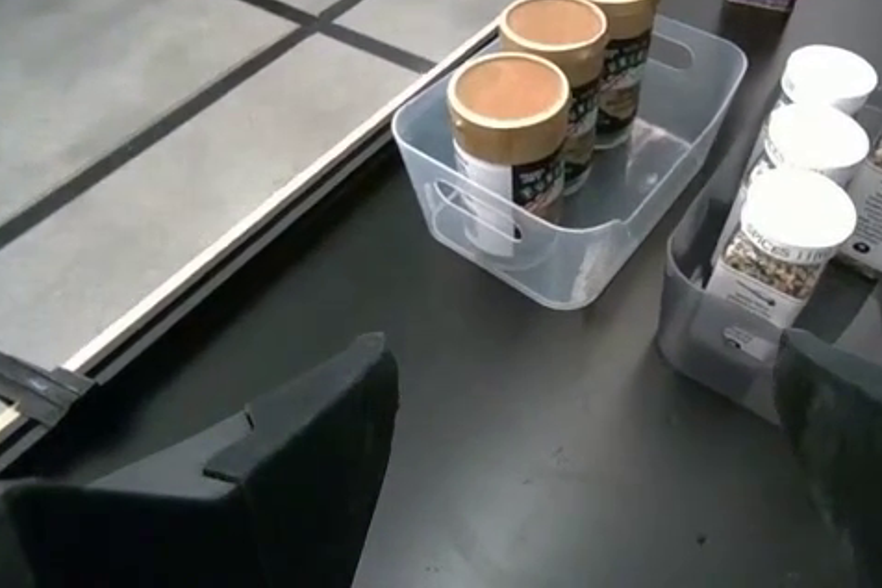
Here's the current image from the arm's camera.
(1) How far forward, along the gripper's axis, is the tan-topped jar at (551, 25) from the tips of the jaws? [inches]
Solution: 10.0
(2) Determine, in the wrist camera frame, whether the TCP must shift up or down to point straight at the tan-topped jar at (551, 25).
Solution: up
